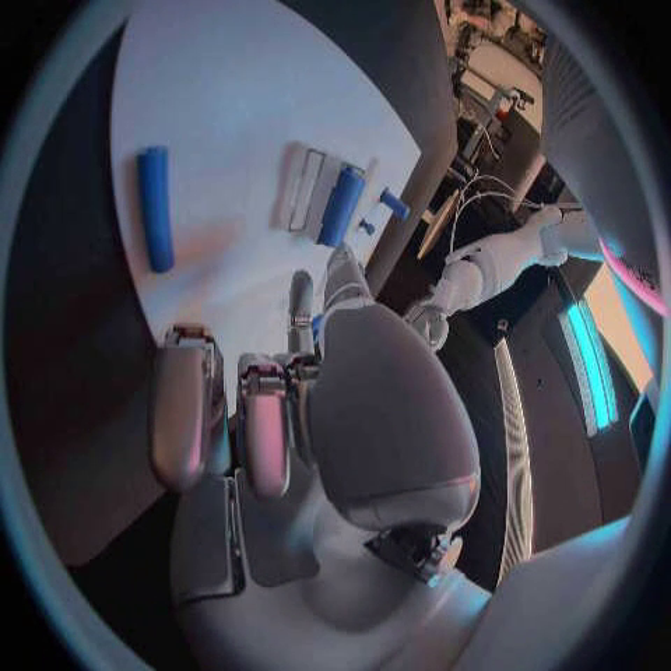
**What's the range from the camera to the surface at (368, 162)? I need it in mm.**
173 millimeters

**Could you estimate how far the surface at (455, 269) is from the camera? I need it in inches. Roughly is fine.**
14 inches

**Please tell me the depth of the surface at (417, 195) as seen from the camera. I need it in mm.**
390 millimeters

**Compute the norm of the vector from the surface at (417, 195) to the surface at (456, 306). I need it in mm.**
239 millimeters

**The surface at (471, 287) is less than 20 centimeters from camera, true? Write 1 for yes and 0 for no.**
0

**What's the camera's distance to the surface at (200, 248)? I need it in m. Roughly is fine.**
0.10 meters

